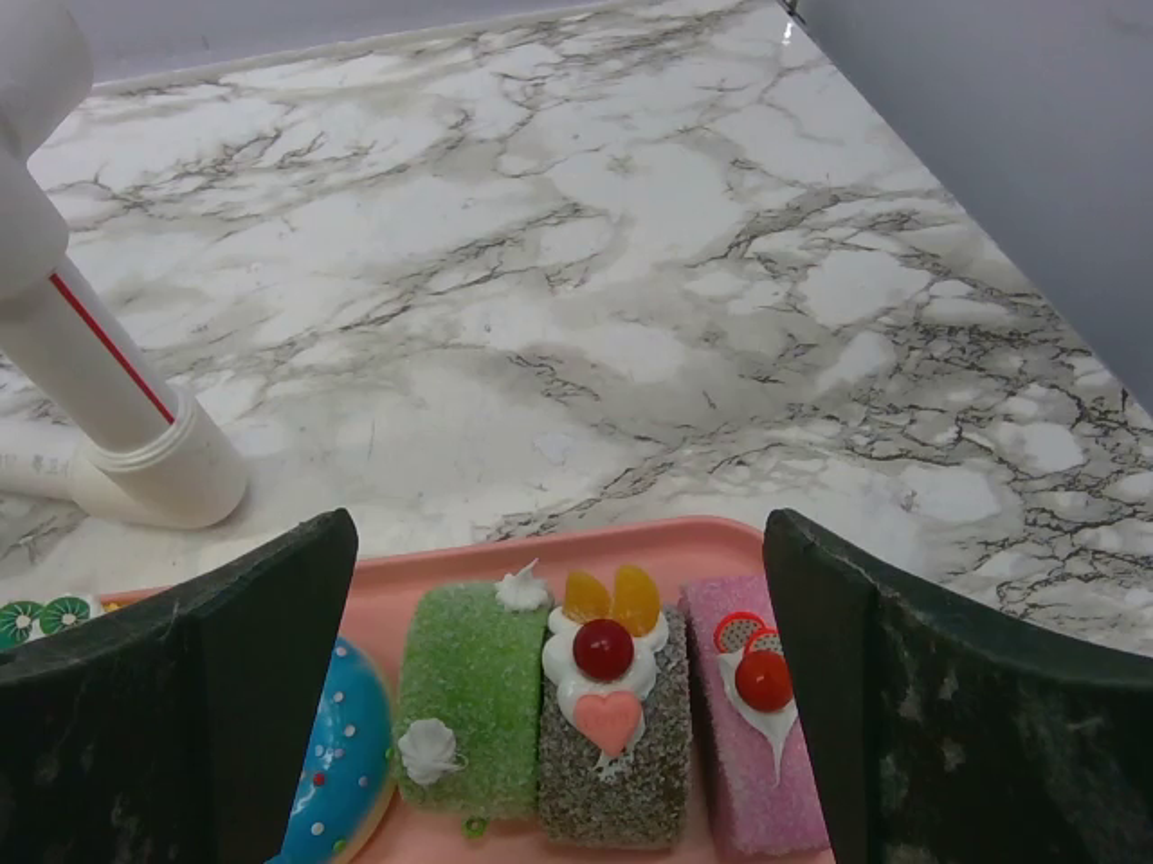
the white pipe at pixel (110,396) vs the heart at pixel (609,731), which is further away The white pipe
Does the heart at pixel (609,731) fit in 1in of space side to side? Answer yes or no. Yes
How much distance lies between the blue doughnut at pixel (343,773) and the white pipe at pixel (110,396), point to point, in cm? Approx. 11cm
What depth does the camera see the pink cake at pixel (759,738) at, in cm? Approx. 16cm
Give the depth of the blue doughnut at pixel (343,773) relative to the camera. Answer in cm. Approx. 17cm
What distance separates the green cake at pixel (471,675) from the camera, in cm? Approx. 16cm
